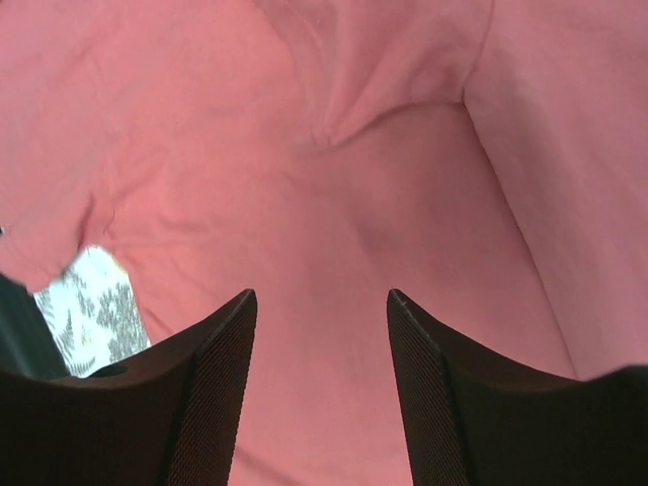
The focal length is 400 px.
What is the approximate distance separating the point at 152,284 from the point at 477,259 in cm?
21.0

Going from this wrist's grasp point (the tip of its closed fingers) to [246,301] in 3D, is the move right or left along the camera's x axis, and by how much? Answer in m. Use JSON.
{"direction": "left", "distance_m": 0.024}

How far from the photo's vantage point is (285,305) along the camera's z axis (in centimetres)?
24.0

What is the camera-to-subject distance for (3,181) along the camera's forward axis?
0.305m

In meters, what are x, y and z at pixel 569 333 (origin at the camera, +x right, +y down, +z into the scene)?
(0.117, 0.041, 0.188)

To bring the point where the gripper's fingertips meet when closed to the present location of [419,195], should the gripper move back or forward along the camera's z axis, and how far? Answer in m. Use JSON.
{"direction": "forward", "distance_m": 0.049}

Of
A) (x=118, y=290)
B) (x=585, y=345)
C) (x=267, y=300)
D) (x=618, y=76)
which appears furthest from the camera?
(x=118, y=290)

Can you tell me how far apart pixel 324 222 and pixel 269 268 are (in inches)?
1.81

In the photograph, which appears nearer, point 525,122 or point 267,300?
point 525,122

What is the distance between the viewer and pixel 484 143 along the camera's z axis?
18.3cm

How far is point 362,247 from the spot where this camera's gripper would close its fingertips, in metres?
0.072

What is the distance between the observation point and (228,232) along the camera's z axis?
24.2 cm

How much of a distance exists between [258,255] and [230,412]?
136mm

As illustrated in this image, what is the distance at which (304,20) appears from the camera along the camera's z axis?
0.652 ft

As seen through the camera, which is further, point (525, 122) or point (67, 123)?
point (67, 123)

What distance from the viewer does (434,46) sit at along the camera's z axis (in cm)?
18.1

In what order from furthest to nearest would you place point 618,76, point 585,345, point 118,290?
point 118,290 > point 585,345 > point 618,76

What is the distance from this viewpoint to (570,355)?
190mm

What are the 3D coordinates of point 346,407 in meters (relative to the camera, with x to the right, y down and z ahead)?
(0.014, 0.097, 0.241)

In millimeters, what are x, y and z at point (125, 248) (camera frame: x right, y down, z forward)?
(-139, 1, 276)

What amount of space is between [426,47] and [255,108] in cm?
9.4

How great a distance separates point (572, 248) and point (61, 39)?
32.4 centimetres

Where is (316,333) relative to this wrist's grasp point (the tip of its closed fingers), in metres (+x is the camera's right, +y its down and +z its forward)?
(-0.003, 0.032, 0.087)

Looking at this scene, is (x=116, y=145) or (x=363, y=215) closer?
(x=363, y=215)

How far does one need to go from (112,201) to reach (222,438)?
22.1cm

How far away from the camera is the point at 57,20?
253 mm

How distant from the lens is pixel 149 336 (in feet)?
0.939
